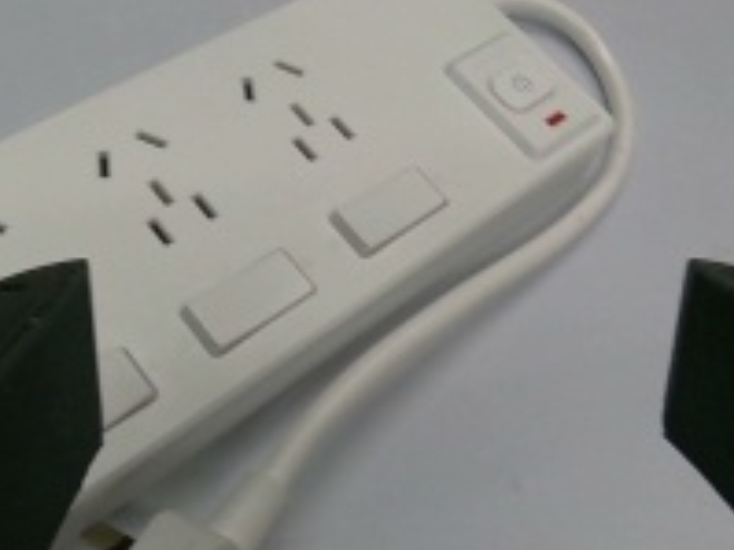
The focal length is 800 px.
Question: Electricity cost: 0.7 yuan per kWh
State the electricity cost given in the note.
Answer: 0.7 yuan per kWh

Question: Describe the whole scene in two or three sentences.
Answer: A power strip lies diagonally on a plain, pale surface, with rows of socket slots, rectangular switches and a power button near one end. Its cable loops around that end and runs back along the side towards the bottom of the view. Dark gripper fingers show at the left and right edges.

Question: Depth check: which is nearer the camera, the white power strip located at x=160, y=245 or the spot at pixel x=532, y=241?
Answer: The white power strip located at x=160, y=245.

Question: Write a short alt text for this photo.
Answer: A power strip with its cord lies on a plain surface between two dark gripper fingers.

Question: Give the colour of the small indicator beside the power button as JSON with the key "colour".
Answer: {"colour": "red"}

